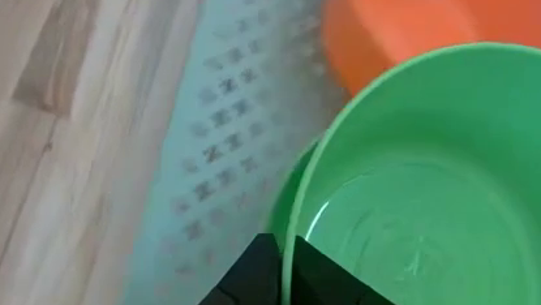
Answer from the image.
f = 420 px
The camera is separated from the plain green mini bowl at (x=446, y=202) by 14.3 centimetres.
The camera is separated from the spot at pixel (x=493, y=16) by 21.3 centimetres.
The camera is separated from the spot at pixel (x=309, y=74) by 19.6 centimetres.
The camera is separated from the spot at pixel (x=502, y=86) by 12.6 centimetres.
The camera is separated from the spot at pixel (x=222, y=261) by 15.5 centimetres.
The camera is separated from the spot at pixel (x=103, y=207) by 27.5 centimetres.
